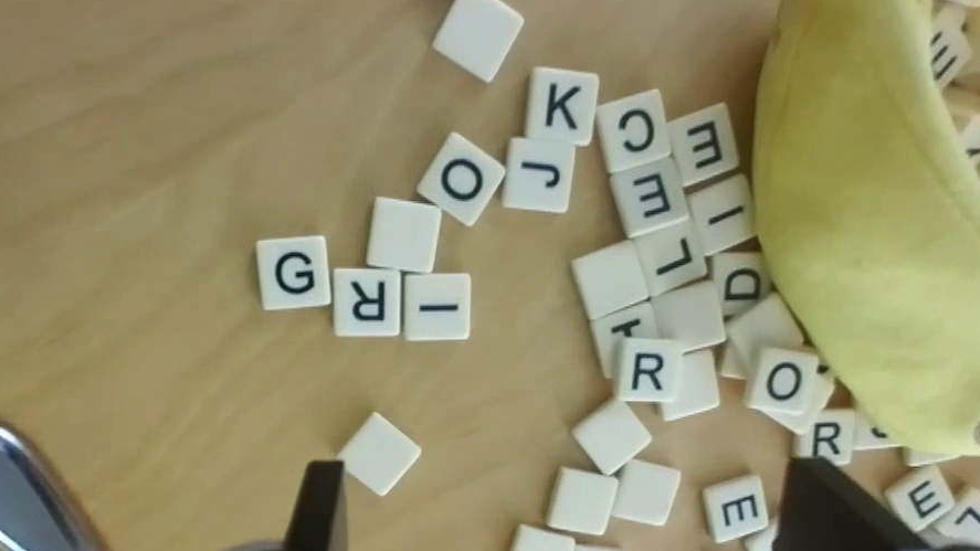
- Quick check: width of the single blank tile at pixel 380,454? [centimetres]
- 2.0 centimetres
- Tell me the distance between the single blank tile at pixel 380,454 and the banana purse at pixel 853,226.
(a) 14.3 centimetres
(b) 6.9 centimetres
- a
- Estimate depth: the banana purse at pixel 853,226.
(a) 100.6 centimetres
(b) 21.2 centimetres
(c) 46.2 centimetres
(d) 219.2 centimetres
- b
